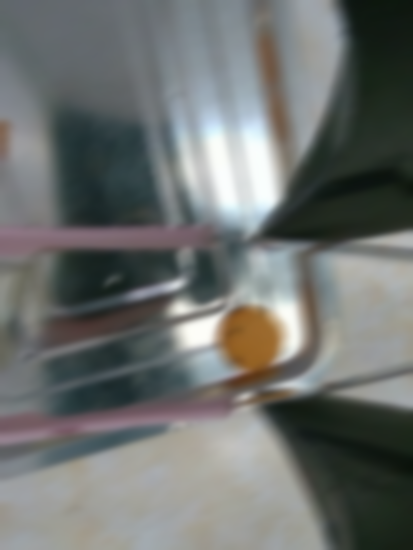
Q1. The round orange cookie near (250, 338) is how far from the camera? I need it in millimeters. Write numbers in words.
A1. Two hundred thirty-three millimetres

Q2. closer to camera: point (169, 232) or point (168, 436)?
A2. Point (169, 232)

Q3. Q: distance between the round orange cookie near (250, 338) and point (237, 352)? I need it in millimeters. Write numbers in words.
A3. Twelve millimetres

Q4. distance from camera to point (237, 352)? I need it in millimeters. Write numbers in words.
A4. Two hundred thirty-three millimetres

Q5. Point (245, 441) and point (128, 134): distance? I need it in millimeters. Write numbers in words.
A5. Two hundred nine millimetres

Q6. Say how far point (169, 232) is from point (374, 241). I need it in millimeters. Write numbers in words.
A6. One hundred seventy-two millimetres

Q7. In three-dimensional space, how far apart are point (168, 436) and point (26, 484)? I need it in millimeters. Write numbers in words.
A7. Ninety-five millimetres

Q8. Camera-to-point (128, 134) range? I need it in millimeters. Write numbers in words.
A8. Two hundred eighteen millimetres

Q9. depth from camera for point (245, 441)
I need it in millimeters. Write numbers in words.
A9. Two hundred forty-seven millimetres

